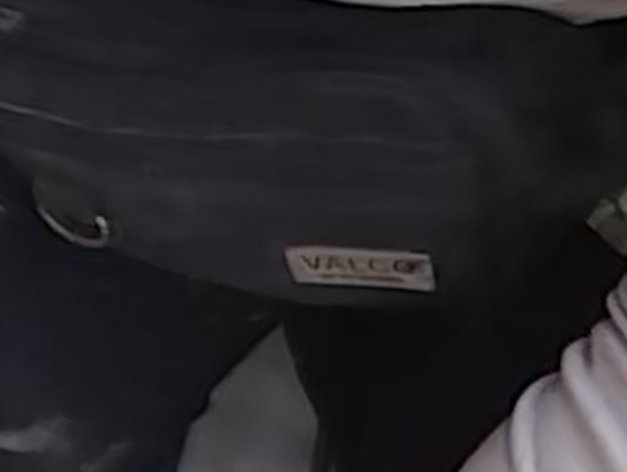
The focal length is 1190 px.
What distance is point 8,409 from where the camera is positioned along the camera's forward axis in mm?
466

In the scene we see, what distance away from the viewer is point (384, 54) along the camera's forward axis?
0.326 m

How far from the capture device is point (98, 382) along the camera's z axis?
465 millimetres

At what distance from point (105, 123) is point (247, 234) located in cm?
6.0

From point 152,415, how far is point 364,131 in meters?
0.196

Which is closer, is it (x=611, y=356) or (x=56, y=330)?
(x=611, y=356)

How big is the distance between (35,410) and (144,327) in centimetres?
5.7

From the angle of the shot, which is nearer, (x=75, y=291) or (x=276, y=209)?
(x=276, y=209)

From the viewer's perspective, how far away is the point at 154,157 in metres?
0.351

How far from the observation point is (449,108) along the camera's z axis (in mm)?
323

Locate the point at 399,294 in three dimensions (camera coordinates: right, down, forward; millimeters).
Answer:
(27, 18, 373)

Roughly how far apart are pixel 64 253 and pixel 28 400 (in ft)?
0.209

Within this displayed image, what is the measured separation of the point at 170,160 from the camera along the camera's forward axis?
35.1 cm

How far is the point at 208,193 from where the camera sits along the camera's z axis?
1.187 ft

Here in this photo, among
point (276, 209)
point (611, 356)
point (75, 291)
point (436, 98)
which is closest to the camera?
point (611, 356)

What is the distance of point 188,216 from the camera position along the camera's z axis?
371 mm

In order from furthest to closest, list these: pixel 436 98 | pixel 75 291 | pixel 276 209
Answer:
pixel 75 291 → pixel 276 209 → pixel 436 98

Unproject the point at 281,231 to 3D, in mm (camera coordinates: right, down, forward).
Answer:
(-10, -2, 365)

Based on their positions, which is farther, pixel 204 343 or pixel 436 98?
pixel 204 343

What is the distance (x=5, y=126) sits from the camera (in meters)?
0.370

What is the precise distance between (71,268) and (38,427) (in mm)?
68

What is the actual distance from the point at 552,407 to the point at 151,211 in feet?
0.491

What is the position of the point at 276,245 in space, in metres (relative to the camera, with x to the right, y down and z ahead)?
(-0.012, 0.003, 0.371)
